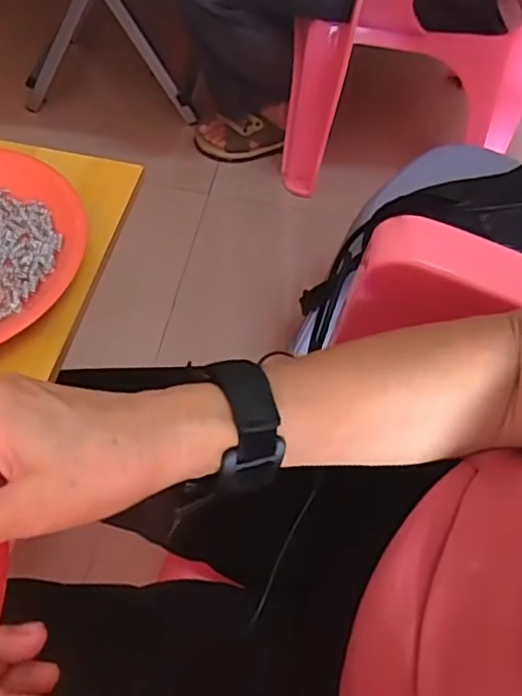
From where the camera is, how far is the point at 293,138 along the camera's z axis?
1.15 metres

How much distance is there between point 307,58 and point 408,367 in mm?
858

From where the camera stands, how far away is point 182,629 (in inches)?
19.36

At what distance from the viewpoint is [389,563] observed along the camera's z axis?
14.27 inches

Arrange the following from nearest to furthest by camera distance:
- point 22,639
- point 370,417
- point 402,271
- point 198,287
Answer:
point 22,639
point 370,417
point 402,271
point 198,287

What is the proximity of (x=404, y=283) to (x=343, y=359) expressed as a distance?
0.592 feet

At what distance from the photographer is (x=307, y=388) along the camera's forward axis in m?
0.32

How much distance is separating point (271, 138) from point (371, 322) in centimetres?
79.7

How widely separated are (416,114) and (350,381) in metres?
1.00

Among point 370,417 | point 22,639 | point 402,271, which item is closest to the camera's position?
point 22,639

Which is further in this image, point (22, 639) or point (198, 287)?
point (198, 287)

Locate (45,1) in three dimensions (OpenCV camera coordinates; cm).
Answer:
(-59.1, -95.7, 157.9)

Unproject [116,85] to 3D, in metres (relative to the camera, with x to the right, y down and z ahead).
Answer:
(-0.375, -0.680, 1.526)

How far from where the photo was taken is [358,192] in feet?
3.91

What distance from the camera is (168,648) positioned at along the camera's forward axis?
19.11 inches

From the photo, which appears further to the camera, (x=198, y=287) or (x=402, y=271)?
(x=198, y=287)

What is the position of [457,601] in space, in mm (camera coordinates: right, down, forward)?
(88, 116, 326)

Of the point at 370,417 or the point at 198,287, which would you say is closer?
the point at 370,417

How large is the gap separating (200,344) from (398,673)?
2.693 feet

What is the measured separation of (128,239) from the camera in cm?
113.9

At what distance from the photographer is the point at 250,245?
1171 millimetres

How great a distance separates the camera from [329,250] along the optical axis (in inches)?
45.77

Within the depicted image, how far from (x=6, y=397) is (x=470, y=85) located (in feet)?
3.39
